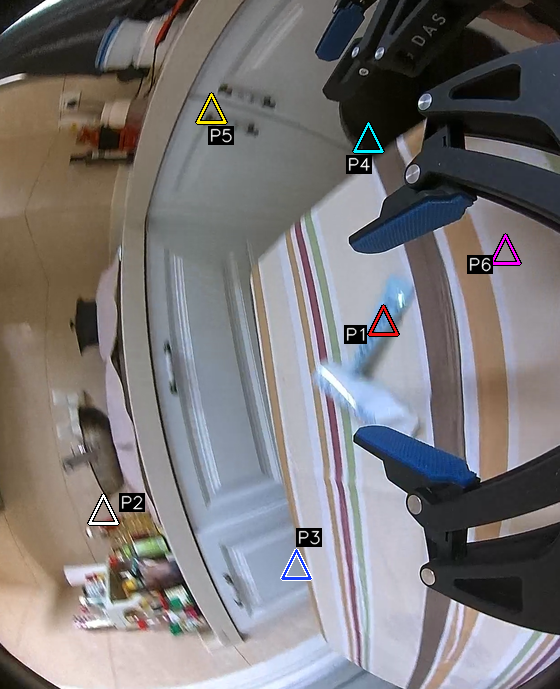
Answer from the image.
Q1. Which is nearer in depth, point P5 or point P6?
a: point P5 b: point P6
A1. b

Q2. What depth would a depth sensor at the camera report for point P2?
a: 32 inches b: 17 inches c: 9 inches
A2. a

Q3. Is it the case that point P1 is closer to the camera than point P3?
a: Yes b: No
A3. a

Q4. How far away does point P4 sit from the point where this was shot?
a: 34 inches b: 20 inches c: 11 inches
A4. c

